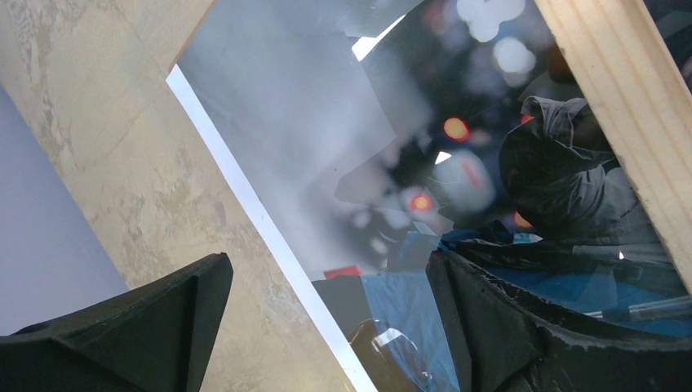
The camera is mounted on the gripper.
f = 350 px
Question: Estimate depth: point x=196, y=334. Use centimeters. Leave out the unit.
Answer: 11.5

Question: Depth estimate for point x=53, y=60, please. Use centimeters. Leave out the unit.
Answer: 27.5

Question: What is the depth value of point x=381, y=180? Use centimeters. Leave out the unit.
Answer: 15.5

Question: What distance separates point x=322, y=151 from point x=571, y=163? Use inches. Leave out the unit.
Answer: 3.9

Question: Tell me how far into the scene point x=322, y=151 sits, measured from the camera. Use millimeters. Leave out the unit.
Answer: 165

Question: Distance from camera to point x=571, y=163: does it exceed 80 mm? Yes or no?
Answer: yes

